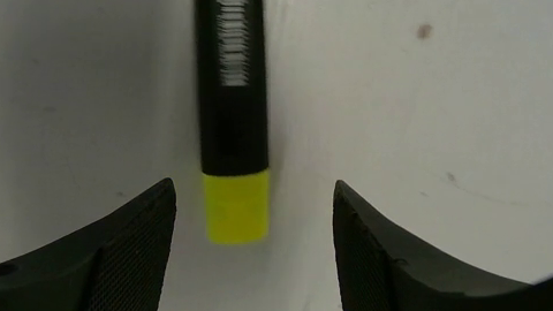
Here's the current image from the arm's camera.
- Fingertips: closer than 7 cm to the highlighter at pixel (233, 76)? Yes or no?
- Yes
